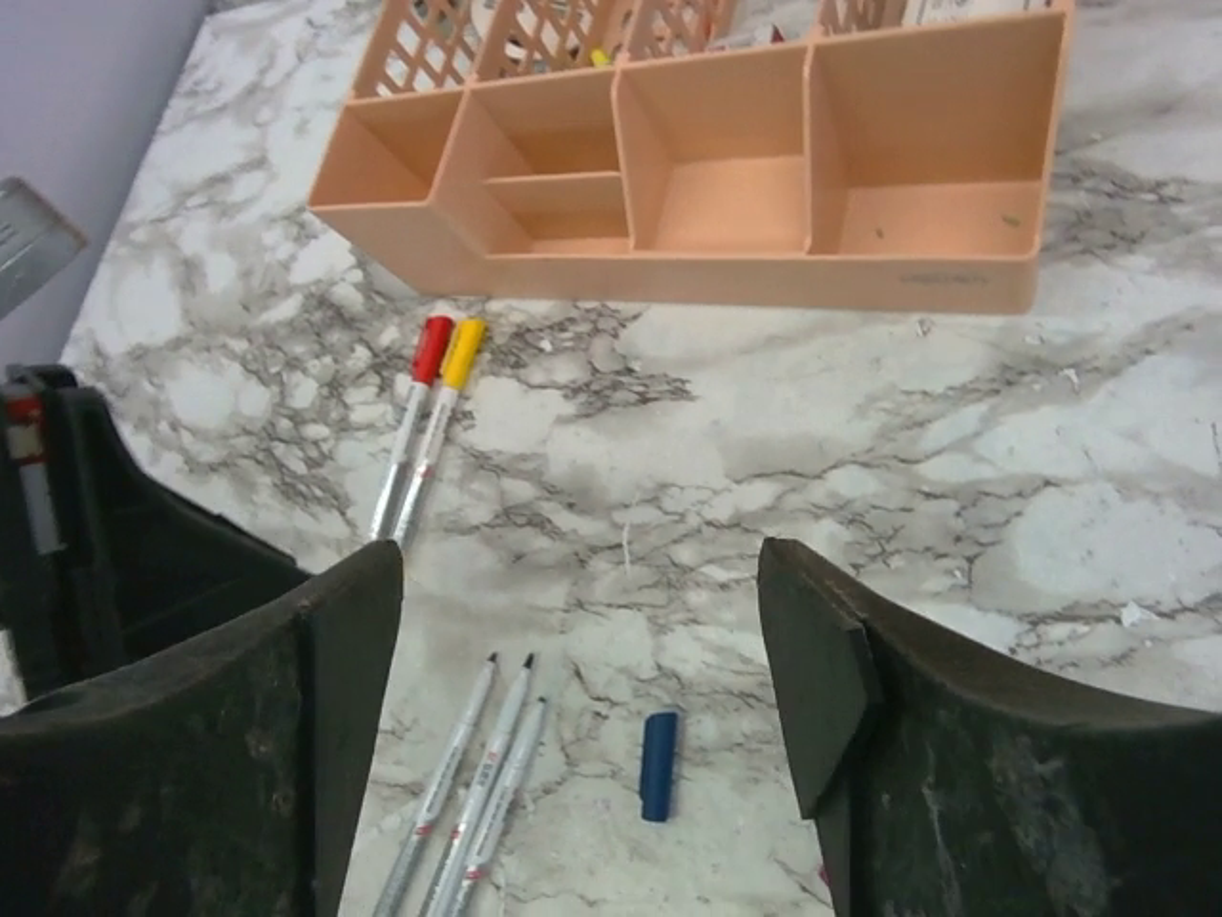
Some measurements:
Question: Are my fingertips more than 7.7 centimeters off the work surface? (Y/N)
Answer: Y

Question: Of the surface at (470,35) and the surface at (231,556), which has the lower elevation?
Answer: The surface at (470,35) is lower.

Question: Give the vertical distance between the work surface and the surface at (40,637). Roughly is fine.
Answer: It's 17 centimeters up.

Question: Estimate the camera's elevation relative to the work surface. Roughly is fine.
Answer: The camera is at 31 centimeters.

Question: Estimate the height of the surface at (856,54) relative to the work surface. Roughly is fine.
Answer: It's 8 centimeters up.

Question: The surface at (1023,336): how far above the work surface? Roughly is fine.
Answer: It's 0 centimeters up.

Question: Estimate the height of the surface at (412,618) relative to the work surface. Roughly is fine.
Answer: It's 0 centimeters up.

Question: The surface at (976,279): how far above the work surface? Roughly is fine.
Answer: Its height is 3 centimeters.

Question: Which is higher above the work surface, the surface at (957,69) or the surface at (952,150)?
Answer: It's the surface at (957,69).

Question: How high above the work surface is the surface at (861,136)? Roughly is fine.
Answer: It's 4 centimeters up.

